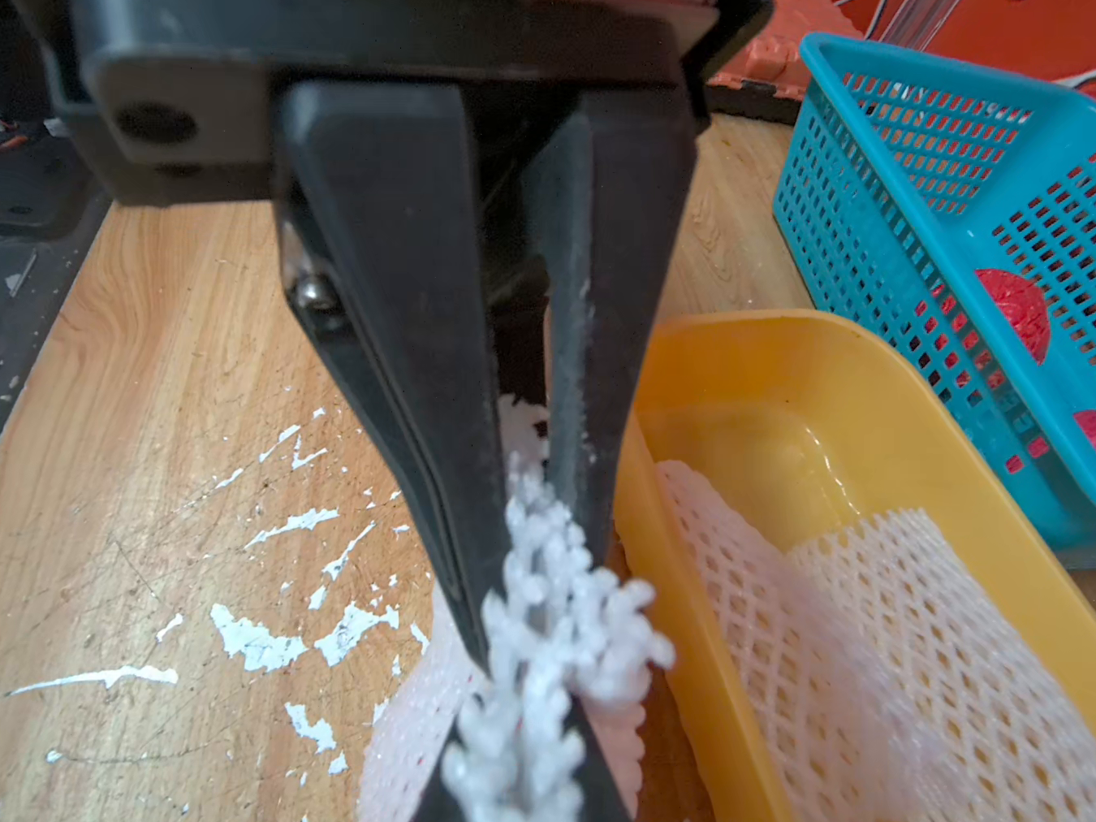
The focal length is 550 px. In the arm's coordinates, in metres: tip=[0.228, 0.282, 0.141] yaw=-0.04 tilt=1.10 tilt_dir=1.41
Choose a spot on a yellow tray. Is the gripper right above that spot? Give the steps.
Yellow tray: at (777, 399)
Spot straight below the gripper: (523, 721)
Gap right in the picture ≈ 0.175 m
Gap up in the picture ≈ 0.176 m
Picture right, in the arm's axes = (cos(yaw), sin(yaw)) = (cos(-0.04), sin(-0.04)) = (0.999, -0.040)
Picture up, in the arm's axes = (-sin(yaw), cos(yaw)) = (0.040, 0.999)
Move = gap right × picture right + gap up × picture up = 0.175 × (0.999, -0.040) + 0.176 × (0.040, 0.999) = (0.182, 0.169) m
New position = tip + move = (0.228, 0.282) + (0.182, 0.169) = (0.410, 0.451) m
Length of the move = √(0.182² + 0.169²) = 0.248 m
Lined up (within 0.02 m)? 0.248 ≥ 0.02, so no
